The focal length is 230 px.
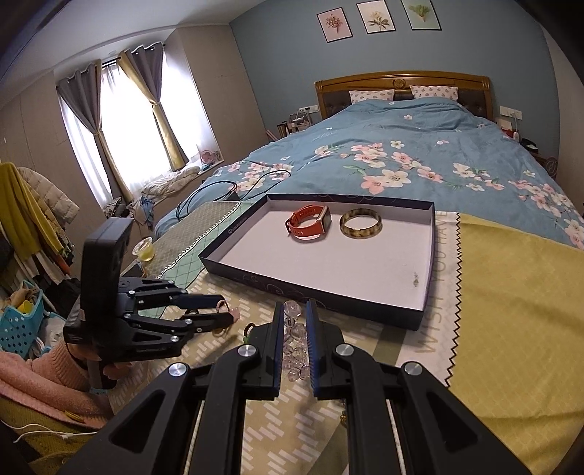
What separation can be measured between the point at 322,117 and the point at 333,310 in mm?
2456

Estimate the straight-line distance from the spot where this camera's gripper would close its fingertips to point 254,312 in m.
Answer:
0.13

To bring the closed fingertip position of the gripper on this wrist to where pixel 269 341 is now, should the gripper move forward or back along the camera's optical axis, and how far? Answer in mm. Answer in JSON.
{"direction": "back", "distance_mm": 45}

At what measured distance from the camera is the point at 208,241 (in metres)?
0.40

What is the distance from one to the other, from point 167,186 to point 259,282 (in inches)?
86.62

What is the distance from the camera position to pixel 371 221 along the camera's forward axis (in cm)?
31.6

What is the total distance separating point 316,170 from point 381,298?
538 millimetres

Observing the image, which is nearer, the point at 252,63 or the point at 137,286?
the point at 137,286

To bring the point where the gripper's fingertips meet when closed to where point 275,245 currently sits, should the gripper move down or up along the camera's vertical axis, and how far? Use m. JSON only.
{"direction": "up", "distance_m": 0.048}

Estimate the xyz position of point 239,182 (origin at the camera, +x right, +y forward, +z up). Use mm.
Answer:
(-237, 938, 311)

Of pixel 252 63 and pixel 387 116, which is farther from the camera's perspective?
pixel 252 63

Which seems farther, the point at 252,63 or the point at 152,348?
the point at 252,63

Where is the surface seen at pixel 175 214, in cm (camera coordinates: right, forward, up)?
(-57.2, 97.6, 18.7)

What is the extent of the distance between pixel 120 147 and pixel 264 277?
101.14 inches

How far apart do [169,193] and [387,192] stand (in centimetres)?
211.2

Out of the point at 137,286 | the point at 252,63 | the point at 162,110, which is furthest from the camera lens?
the point at 252,63

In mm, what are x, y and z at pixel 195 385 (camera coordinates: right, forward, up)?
(-33, 61, -45)

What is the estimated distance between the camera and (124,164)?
176.0 centimetres

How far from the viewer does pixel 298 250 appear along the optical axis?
1.018 feet

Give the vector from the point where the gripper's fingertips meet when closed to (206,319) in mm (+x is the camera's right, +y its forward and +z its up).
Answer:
(-86, 72, -29)

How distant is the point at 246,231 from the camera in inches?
15.20

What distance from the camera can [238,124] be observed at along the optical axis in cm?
240.6

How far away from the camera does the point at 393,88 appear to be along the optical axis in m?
1.50

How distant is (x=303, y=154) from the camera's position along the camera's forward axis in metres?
1.03

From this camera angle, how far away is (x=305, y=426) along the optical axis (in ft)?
0.45

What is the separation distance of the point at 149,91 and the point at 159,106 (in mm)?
240

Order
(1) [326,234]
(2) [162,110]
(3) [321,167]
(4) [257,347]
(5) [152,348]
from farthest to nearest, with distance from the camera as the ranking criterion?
(2) [162,110] > (3) [321,167] > (1) [326,234] > (5) [152,348] > (4) [257,347]
